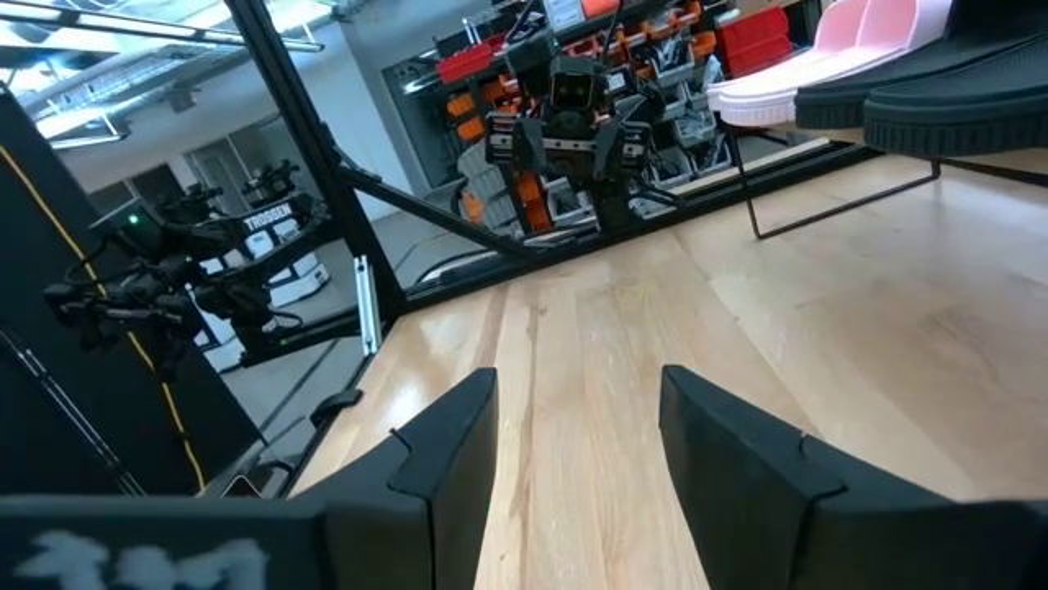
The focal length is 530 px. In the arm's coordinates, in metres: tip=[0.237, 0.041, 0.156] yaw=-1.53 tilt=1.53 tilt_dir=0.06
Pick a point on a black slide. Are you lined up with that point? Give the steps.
Black slide: pixel (970, 112)
Where the gripper would land if it went straight down: below the image
Gap right in the image ≈ 0.187 m
Gap up in the image ≈ 0.152 m
Image right, in the arm's axes = (cos(yaw), sin(yaw)) = (cos(-1.53), sin(-1.53)) = (0.041, -0.999)
Image up, in the arm's axes = (-sin(yaw), cos(yaw)) = (0.999, 0.041)
Move = gap right · image right + gap up · image up = 0.187 · (0.041, -0.999) + 0.152 · (0.999, 0.041) = (0.160, -0.181) m
Target = tip + move = (0.237, 0.041) + (0.160, -0.181) = (0.397, -0.140) m
Distance to move = √(0.160² + (-0.181)²) = 0.242 m
Lined up (within 0.02 m)? 0.242 ≥ 0.02, so no
